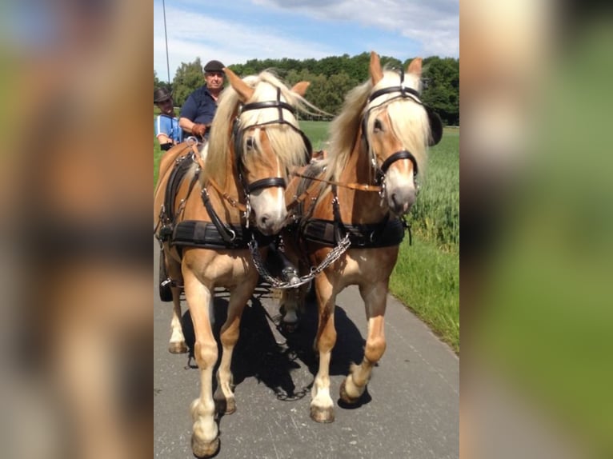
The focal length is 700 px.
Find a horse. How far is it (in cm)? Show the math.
Pixel: (357, 212)
Edge pixels: (315, 420), (389, 71)
Size in the image = sqrt((389 - 315)^2 + (420 - 71)^2) = 357 px
Real size: about 197.1 cm
Distance from the camera = focal length * real size / size in the image = 700 * 197.1 / 357 = 386.5 cm
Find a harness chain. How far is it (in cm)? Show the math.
Pixel: (302, 278)
Edge pixels: (258, 271), (348, 248)
Size in the image = sqrt((348 - 258)^2 + (271 - 248)^2) = 93 px
Real size: about 50.9 cm
Distance from the camera = focal length * real size / size in the image = 700 * 50.9 / 93 = 383.1 cm
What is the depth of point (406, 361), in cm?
460.6
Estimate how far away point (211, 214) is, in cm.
373.7
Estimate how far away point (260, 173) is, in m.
3.48
